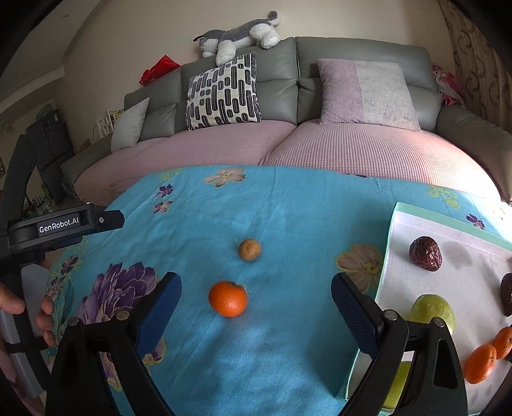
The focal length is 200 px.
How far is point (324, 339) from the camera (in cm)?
13.7
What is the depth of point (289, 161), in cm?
44.7
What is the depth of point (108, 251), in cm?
26.4
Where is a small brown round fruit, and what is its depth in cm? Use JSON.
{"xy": [250, 249], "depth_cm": 21.4}
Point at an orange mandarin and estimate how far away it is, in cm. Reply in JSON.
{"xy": [228, 298], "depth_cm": 15.7}
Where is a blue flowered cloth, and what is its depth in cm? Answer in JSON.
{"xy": [288, 224], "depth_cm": 25.7}
